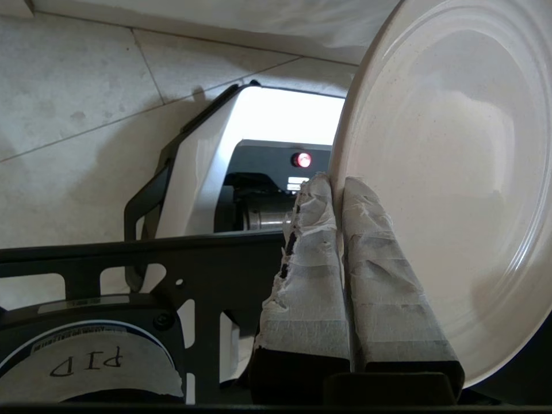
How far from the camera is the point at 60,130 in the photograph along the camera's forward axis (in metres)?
0.734

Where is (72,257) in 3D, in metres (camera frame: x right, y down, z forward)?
(-0.104, 0.026, 0.201)

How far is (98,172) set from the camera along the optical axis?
0.773 m

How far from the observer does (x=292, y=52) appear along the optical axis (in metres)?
0.821

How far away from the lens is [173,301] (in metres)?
0.223

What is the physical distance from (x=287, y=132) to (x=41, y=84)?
1.483ft

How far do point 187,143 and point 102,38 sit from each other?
0.970 ft

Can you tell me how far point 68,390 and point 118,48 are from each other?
72.7 cm

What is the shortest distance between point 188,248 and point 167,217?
413mm

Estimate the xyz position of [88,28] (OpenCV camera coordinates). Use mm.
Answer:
(-339, -325, 712)

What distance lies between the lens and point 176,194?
2.037 feet

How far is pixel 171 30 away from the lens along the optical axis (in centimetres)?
73.4

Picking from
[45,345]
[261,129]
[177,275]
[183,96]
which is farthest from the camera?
[183,96]

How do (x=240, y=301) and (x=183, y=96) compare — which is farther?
(x=183, y=96)

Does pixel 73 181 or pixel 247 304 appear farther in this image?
pixel 73 181

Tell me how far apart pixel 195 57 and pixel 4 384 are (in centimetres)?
73.4

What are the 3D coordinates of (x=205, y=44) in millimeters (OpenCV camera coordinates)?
(-143, -336, 791)

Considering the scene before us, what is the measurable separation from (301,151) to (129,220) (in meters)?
0.314

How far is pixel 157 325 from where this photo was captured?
0.207 m

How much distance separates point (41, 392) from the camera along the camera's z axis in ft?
0.502

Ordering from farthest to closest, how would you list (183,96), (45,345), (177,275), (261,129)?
1. (183,96)
2. (261,129)
3. (177,275)
4. (45,345)

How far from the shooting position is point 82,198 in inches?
30.45

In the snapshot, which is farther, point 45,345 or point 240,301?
point 240,301
